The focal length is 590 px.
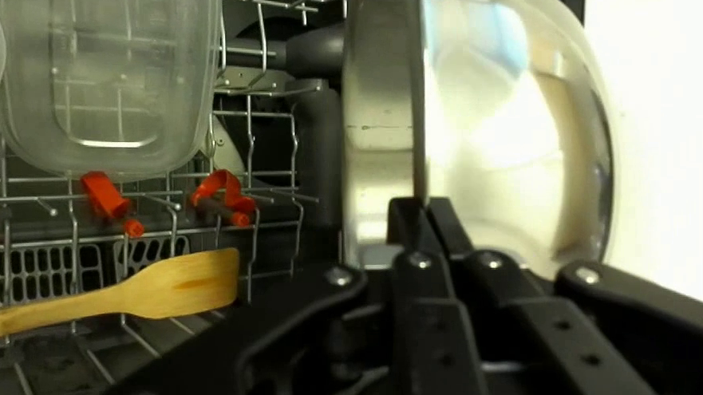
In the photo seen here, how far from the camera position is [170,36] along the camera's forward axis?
17.01 inches

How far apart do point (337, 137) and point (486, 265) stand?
42.2 cm

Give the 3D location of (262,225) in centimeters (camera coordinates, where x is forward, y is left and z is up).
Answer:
(55.7, 8.5, -2.7)

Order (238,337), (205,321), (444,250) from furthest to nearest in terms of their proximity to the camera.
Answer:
(205,321) > (444,250) > (238,337)

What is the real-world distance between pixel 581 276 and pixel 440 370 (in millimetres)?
50

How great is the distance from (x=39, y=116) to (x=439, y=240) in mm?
368

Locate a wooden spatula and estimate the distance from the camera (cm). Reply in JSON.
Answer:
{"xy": [69, 306], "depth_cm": 45.8}

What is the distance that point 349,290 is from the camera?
118 millimetres

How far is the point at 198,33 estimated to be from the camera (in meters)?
0.436

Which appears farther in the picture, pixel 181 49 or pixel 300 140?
pixel 300 140

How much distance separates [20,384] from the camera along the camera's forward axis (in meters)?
0.366

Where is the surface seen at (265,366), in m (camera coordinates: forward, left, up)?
(0.098, 0.014, -0.028)

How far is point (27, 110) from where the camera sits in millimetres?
404

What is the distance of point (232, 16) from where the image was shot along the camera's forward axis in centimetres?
51.9

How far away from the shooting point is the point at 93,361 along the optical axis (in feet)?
1.329

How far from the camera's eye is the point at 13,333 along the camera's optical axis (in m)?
0.441

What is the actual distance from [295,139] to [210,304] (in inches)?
7.11

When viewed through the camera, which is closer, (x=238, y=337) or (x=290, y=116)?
(x=238, y=337)
